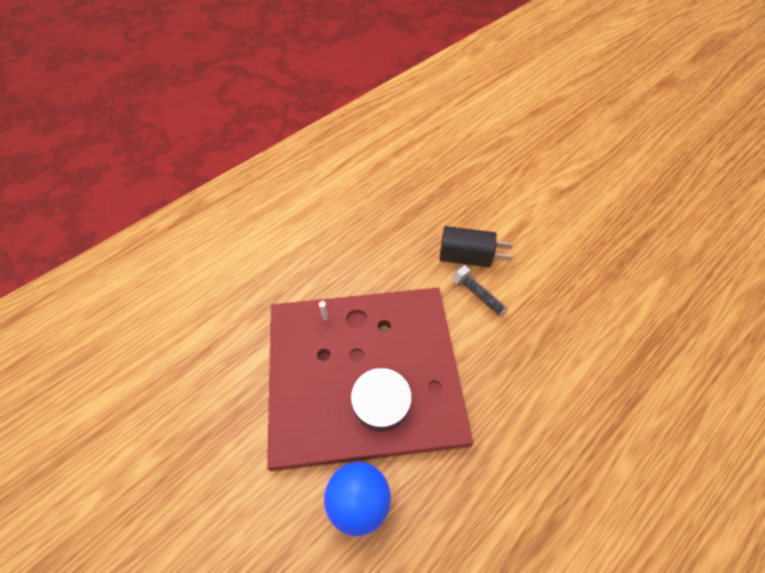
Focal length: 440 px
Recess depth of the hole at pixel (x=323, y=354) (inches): 0.3 in
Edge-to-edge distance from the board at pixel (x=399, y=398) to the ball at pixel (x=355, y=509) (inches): 0.3 in
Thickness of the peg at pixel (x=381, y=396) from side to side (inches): 1.5 in
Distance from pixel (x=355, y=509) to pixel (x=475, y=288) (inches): 7.3 in
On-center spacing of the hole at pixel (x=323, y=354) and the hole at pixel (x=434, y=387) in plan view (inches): 3.3 in
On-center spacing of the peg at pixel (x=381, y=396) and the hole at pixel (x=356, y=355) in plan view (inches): 1.6 in
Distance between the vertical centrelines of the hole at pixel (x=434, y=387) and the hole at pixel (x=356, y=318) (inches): 3.1 in
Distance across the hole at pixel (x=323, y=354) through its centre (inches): 0.4 in
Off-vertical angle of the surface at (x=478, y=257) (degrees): 2°
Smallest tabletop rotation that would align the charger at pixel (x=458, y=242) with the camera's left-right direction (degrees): 10°
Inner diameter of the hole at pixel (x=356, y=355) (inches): 0.4 in
